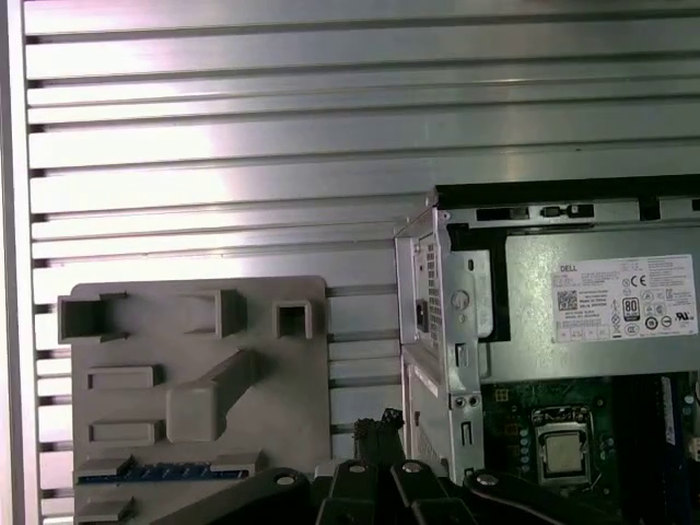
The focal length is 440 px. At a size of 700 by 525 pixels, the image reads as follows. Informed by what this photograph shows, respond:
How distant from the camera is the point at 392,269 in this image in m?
0.379

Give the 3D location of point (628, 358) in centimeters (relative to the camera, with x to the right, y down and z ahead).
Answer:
(14.7, 4.7, 22.5)

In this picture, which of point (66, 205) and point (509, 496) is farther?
point (66, 205)

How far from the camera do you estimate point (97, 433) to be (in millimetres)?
355

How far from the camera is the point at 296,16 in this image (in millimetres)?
383

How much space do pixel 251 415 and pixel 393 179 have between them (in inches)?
9.32

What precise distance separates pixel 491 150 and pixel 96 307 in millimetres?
369

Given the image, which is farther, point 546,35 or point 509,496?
point 546,35

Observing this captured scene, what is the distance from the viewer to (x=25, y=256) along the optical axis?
1.226 ft

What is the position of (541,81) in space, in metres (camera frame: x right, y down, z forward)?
(0.174, -0.168, 0.387)

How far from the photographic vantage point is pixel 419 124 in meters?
0.383

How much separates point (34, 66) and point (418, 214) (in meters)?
0.371

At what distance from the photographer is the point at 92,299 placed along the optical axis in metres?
0.331

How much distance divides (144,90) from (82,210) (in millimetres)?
119

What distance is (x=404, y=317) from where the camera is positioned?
369 mm

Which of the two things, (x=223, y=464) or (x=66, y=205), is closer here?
(x=223, y=464)

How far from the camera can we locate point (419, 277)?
1.147ft
